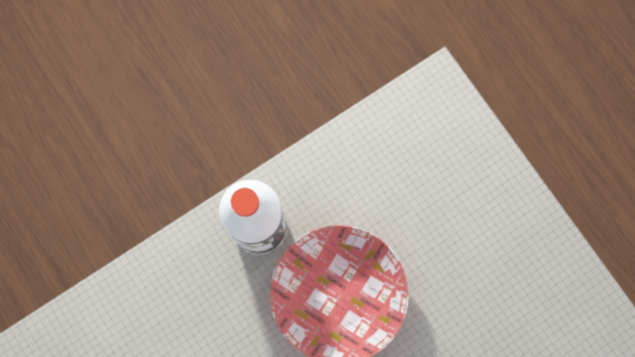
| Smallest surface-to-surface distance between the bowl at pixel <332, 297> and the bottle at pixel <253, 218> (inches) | 0.6 inches |
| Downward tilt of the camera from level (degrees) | 79° |
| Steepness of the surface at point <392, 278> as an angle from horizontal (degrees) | 51° |
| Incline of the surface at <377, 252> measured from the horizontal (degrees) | 53° |
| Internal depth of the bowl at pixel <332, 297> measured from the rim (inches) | 2.1 inches |
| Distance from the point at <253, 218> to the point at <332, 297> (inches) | 8.2 inches |
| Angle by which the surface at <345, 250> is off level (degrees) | 44° |
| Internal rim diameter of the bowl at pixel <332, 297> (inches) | 6.4 inches |
